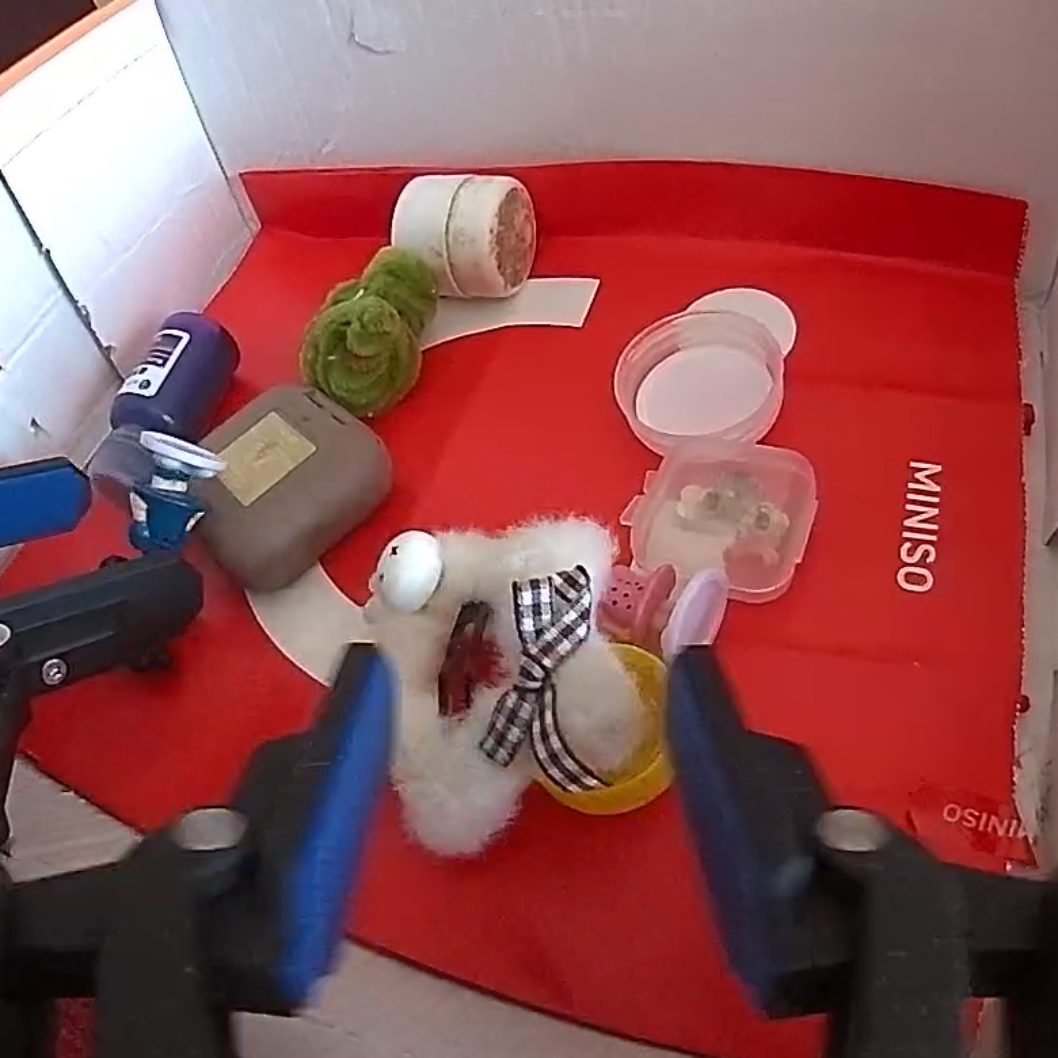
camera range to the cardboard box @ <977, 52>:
6 in.
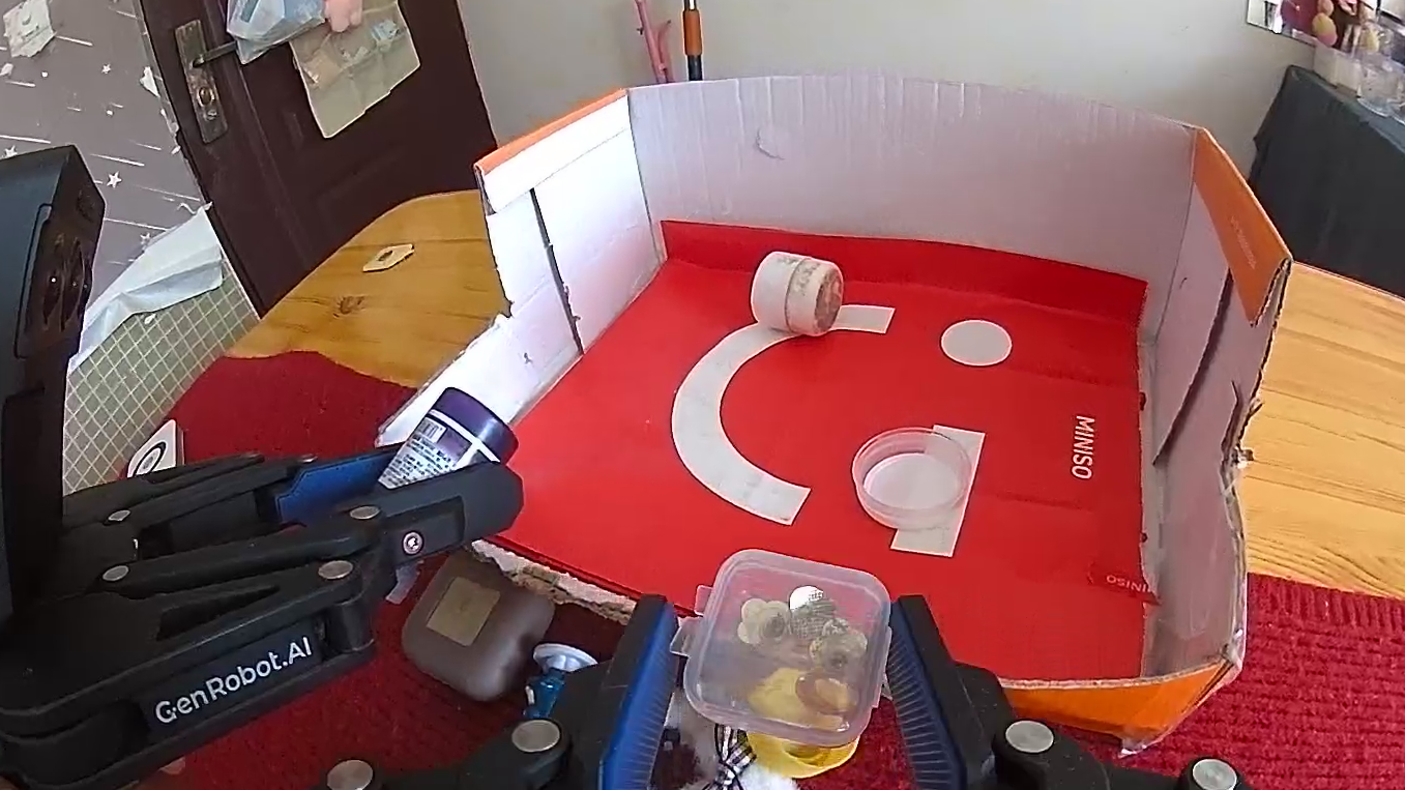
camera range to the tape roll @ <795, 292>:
11 in.
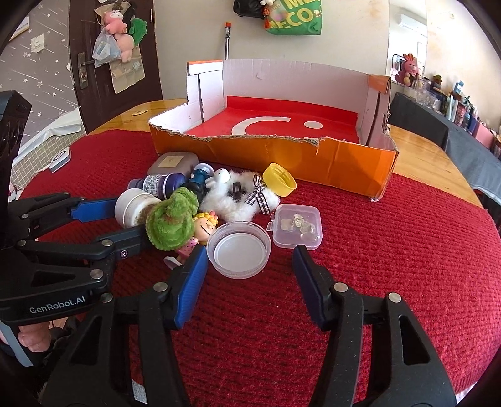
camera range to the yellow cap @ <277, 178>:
6 in.
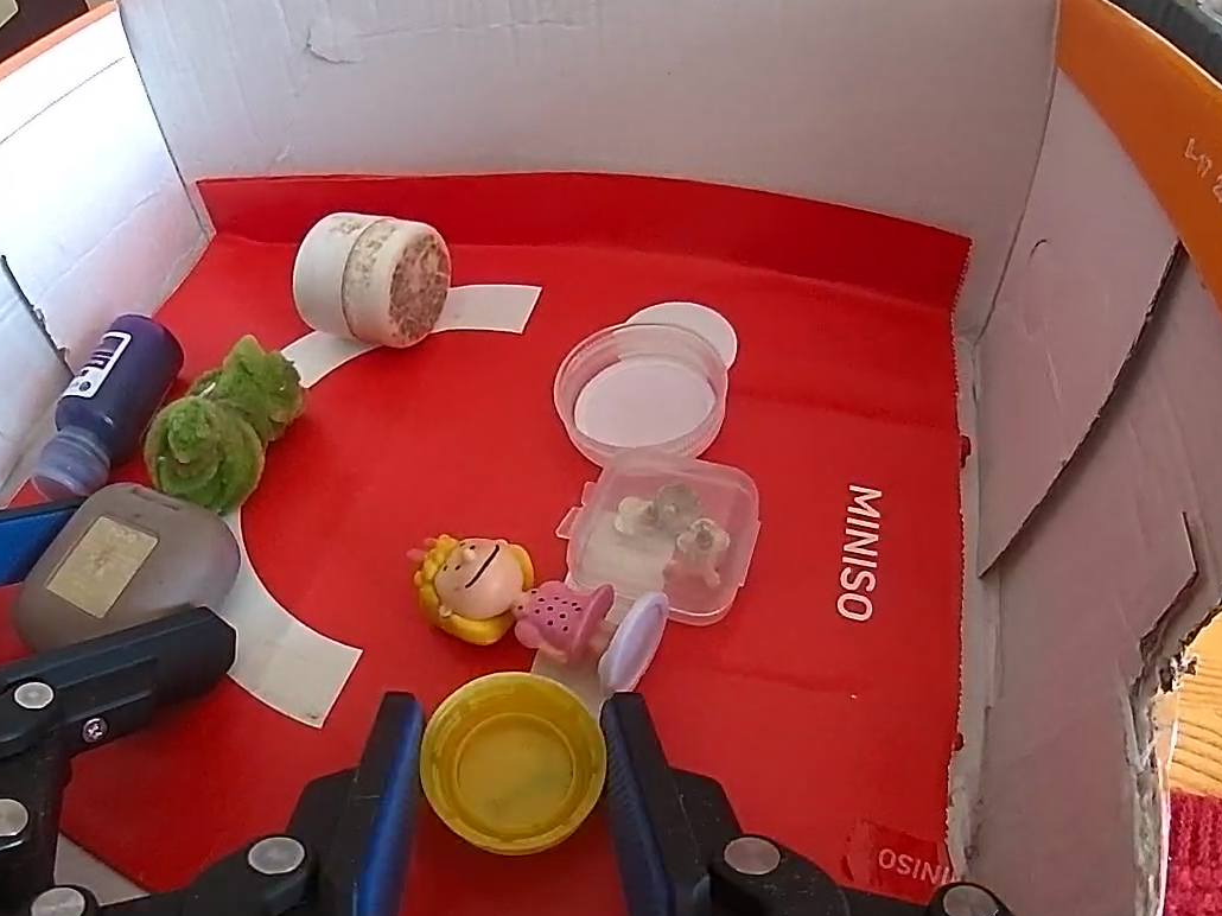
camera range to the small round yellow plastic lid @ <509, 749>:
5 in.
